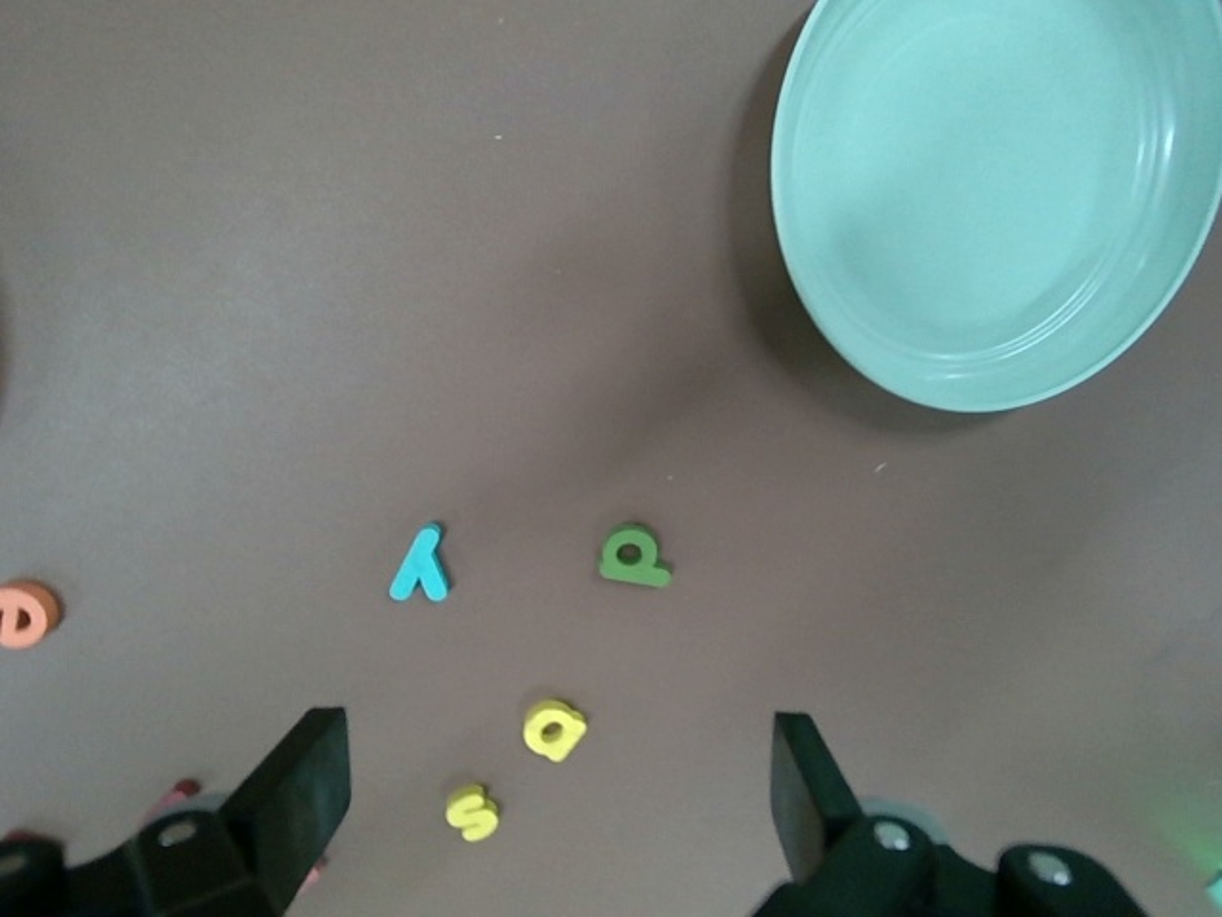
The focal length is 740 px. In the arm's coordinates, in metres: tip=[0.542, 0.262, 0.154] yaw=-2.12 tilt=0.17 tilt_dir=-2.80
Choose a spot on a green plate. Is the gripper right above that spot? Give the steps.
Green plate: pixel (993, 191)
Where the gripper would land: (536, 517)
Offset right in the image ≈ 0.197 m
Offset up in the image ≈ 0.136 m
Image right, in the arm's axes = (cos(yaw), sin(yaw)) = (cos(-2.12), sin(-2.12)) = (-0.522, -0.853)
Image up, in the arm's axes = (-sin(yaw), cos(yaw)) = (0.853, -0.522)
Move = offset right × image right + offset up × image up = 0.197 × (-0.522, -0.853) + 0.136 × (0.853, -0.522) = (0.013, -0.239) m
Goal = tip + move = (0.542, 0.262) + (0.013, -0.239) = (0.555, 0.023) m
Distance to move = √(0.013² + (-0.239)²) = 0.239 m
Lined up (within 0.02 m)? 0.239 ≥ 0.02, so no
